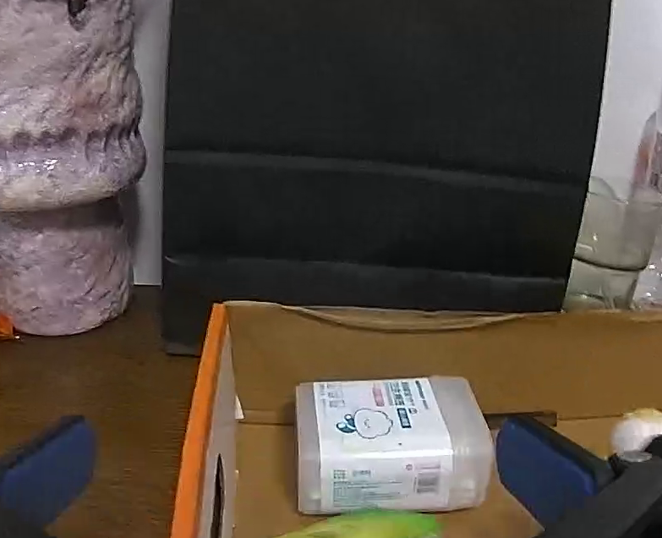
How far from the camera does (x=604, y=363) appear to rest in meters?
0.33

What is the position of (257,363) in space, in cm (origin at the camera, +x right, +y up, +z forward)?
(-3.7, -4.7, 31.3)

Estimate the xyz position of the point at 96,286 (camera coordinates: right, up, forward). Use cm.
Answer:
(-15.3, -1.2, 39.6)

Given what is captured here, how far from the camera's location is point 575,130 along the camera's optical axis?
13.62 inches

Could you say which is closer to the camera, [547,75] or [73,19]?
[73,19]

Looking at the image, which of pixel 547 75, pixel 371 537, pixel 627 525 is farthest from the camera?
pixel 547 75

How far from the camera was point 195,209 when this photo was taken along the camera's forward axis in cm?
36.0

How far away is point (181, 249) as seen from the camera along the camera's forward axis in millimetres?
367

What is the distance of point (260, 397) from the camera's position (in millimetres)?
321

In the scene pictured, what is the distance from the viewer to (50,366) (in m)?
0.36

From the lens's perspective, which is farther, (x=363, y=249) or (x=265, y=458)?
(x=363, y=249)

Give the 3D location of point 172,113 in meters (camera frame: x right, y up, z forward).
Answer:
(-0.088, 0.087, 0.339)

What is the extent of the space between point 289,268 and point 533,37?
19.7 centimetres

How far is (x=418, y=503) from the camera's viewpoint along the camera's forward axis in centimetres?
25.9

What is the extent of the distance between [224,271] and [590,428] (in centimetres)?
23.6

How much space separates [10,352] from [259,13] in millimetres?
260

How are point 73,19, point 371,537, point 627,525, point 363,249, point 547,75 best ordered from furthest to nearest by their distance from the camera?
point 363,249, point 547,75, point 73,19, point 371,537, point 627,525

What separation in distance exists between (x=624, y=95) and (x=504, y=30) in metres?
0.19

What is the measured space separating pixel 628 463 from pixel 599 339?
0.25m

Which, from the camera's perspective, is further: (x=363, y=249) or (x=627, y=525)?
(x=363, y=249)

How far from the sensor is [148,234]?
463mm

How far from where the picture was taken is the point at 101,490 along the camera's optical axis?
27.0 cm

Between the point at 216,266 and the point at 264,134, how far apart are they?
8.3 cm
